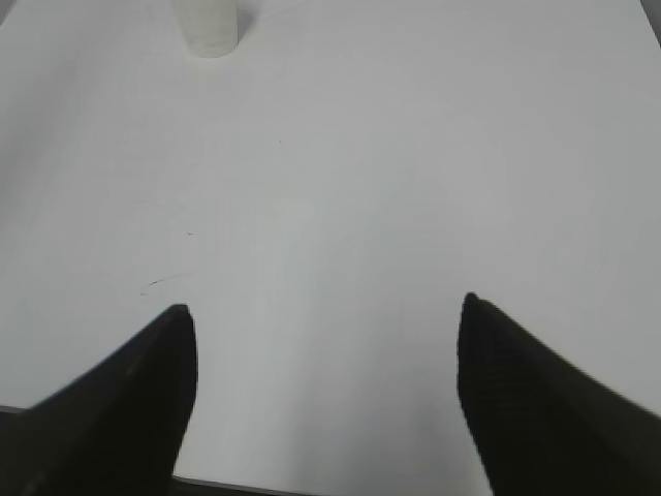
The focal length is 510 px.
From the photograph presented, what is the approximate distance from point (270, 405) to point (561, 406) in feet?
0.817

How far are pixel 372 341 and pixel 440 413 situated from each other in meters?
0.059

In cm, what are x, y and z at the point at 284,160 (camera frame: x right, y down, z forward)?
(-4.0, -5.8, 42.4)

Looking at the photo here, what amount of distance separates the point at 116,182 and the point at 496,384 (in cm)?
37.3

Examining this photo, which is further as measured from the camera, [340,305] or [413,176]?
[413,176]

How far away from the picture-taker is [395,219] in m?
0.389

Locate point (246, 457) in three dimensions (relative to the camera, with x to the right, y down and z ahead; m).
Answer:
(-0.049, 0.128, 0.287)

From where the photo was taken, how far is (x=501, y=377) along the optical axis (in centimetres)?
9.8

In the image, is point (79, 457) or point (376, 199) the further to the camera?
point (376, 199)

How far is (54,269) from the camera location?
0.356 m

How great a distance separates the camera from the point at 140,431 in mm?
87

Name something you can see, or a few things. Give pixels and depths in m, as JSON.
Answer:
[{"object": "small dark scratch", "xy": [165, 280], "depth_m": 0.353}, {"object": "cup", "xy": [209, 26], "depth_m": 0.478}]

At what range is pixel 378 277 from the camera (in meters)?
0.358

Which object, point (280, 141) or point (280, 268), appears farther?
point (280, 141)

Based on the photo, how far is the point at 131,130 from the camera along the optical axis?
44.1 centimetres

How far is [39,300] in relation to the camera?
342mm

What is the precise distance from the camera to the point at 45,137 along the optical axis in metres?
0.434

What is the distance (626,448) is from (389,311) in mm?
277
